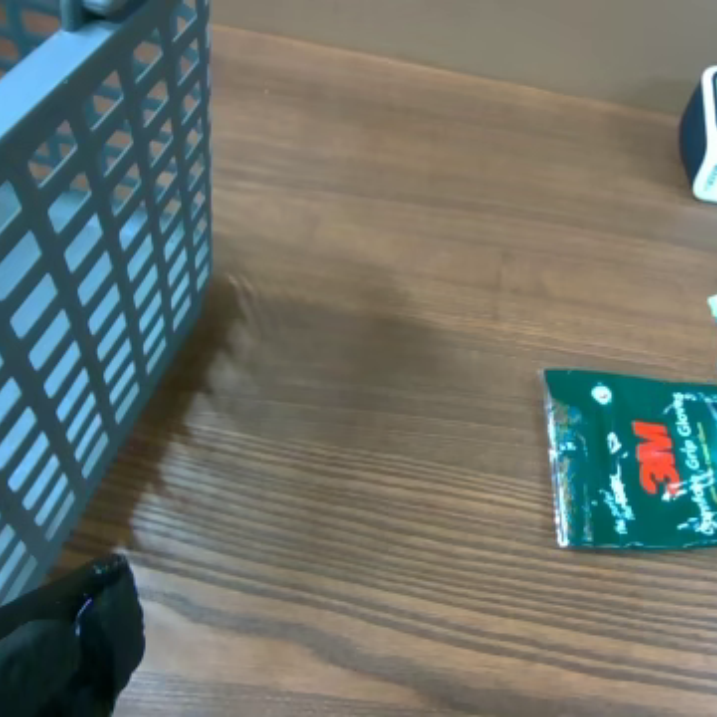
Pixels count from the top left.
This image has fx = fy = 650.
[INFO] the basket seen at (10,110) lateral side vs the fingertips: left
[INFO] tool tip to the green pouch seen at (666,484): 389 mm
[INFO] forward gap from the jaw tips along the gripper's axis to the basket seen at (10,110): 153 mm
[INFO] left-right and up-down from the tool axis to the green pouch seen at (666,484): right by 148 mm / down by 204 mm
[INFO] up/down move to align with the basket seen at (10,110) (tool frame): up by 53 mm
